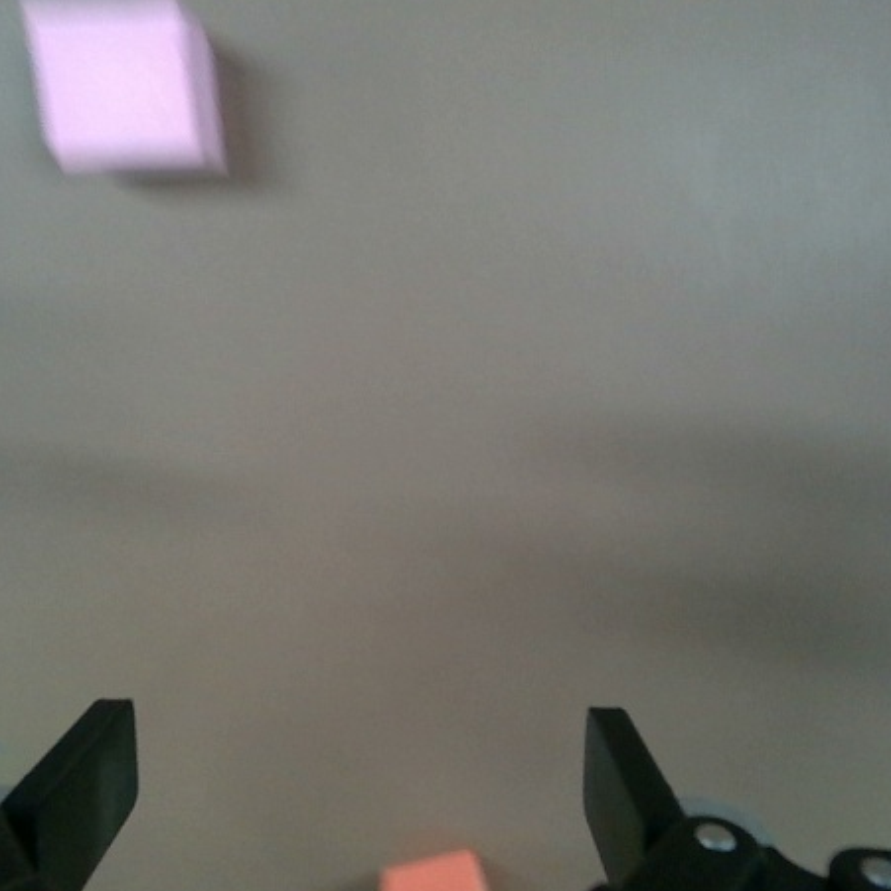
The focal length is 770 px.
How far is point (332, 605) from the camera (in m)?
0.445
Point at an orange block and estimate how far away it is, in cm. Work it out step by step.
Location: (431, 886)
Opposite edges: (380, 885), (488, 885)
Apparent span = 488 - 380 = 108 px
Real span ~ 7.0 cm
Distance from the camera = focal length * real span / apparent span = 770 * 7.0 / 108 = 49.9 cm
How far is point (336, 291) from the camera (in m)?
0.399
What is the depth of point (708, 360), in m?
0.412
